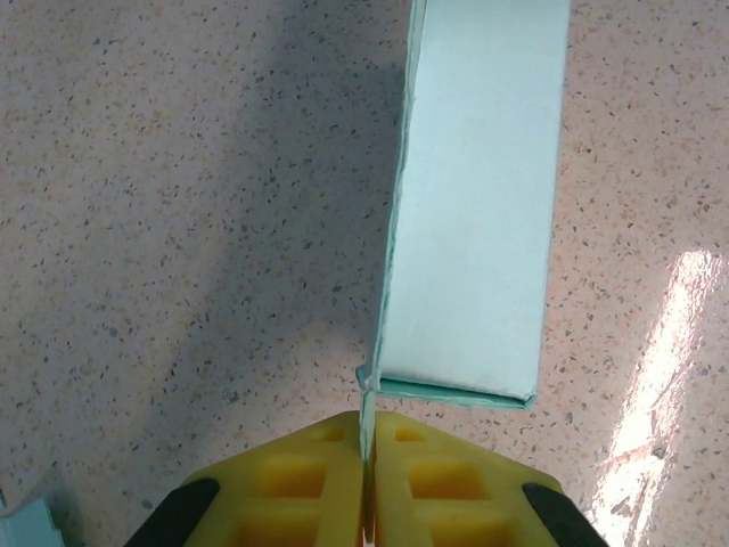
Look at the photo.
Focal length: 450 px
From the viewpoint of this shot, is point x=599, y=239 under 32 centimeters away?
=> Yes
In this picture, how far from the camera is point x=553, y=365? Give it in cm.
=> 19.8 centimeters
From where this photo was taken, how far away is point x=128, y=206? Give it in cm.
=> 23.7 centimeters
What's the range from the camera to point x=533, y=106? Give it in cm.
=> 11.2 centimeters
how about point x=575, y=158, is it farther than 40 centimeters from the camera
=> No
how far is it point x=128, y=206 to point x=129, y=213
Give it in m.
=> 0.004 meters
